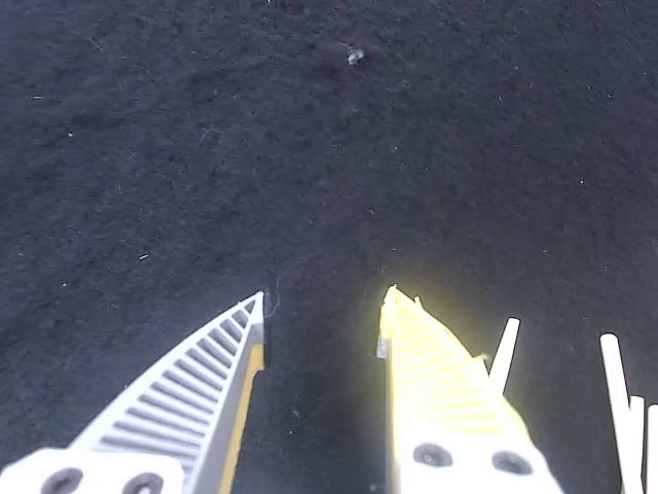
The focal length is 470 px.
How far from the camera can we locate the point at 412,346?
10.9 cm

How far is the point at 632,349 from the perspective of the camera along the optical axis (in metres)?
0.185

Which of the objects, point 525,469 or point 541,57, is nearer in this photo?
point 525,469

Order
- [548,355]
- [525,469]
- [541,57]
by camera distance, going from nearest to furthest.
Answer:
1. [525,469]
2. [548,355]
3. [541,57]

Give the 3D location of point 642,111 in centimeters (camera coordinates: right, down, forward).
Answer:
(15.5, -6.1, 22.2)

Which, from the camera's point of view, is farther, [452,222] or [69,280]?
[452,222]

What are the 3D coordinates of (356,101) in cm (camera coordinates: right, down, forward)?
(1.6, -5.8, 19.6)

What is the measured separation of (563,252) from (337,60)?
123 mm

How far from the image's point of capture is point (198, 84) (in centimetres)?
18.5

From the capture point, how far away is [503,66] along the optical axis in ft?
0.706

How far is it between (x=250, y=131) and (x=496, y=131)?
0.348ft

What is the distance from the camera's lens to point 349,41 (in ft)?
0.668

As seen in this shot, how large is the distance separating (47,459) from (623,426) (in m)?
0.191

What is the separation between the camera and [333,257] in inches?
6.88

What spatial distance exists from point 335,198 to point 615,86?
0.153 metres

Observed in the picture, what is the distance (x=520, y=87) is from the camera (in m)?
0.213

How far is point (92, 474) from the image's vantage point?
6.8cm

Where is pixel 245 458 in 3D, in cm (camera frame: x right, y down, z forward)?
(-2.3, 7.0, 15.1)

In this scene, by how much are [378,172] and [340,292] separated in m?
0.052

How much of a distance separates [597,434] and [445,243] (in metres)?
0.089

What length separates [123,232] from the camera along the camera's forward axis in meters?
0.165

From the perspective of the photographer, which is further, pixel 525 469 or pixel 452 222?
pixel 452 222

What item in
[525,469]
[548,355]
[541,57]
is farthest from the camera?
[541,57]
